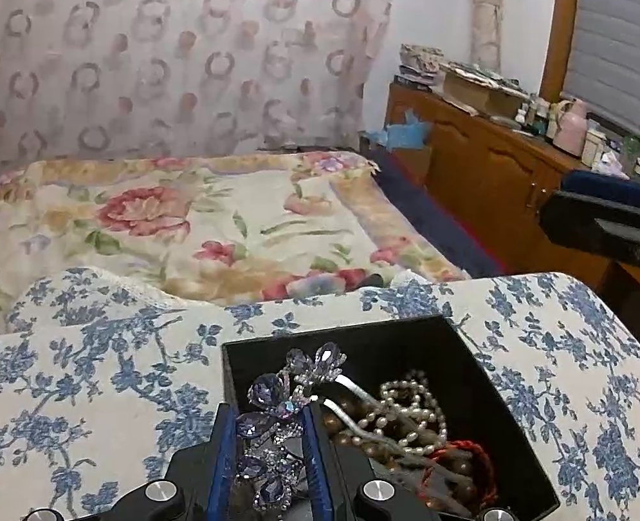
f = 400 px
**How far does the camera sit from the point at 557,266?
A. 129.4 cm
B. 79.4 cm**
A

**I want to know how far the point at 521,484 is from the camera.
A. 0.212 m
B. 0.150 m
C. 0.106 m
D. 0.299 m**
B

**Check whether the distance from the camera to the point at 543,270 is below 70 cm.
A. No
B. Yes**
A

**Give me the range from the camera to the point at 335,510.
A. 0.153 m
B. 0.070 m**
B

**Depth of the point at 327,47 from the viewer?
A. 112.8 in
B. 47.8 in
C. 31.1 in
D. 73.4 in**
D

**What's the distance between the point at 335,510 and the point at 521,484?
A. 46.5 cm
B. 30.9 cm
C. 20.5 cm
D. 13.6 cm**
D

